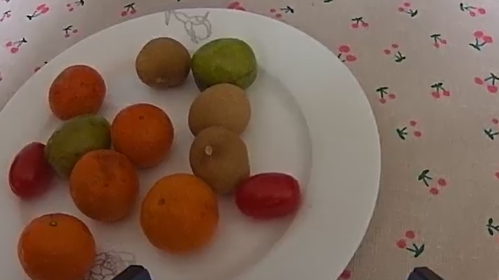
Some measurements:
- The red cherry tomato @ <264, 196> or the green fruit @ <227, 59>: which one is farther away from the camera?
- the green fruit
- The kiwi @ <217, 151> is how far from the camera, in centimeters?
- 20.4 centimeters
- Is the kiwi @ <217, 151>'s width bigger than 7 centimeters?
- no
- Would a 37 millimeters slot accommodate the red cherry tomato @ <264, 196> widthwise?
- yes
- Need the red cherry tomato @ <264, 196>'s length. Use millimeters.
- 27 millimeters
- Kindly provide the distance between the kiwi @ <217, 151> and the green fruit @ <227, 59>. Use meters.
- 0.055 meters
